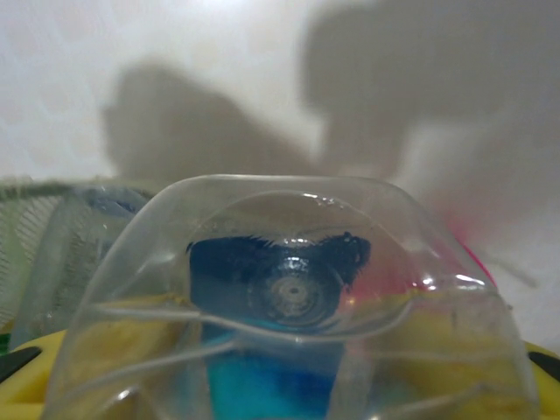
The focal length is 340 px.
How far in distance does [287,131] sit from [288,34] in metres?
0.081

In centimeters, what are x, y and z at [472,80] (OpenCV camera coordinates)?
(15.5, -10.3, 27.3)

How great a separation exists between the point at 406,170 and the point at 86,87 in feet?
0.974

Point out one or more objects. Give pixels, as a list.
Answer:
- clear bottle (289, 297)

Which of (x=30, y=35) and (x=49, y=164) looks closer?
(x=30, y=35)

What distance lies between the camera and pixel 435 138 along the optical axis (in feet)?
1.008

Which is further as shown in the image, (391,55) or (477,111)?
(477,111)

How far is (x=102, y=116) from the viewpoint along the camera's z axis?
0.304 meters

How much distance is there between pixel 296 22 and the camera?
0.251 meters

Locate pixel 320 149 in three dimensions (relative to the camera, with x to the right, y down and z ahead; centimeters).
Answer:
(3.9, -5.5, 31.8)

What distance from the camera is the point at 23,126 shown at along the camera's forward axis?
31.3cm

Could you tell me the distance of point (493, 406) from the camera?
6.1cm

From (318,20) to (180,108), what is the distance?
134 mm

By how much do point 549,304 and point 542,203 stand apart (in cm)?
20.6

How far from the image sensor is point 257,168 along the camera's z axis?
334 mm

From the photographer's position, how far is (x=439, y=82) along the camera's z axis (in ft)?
0.901

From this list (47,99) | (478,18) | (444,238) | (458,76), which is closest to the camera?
(478,18)

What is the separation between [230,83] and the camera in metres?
0.282
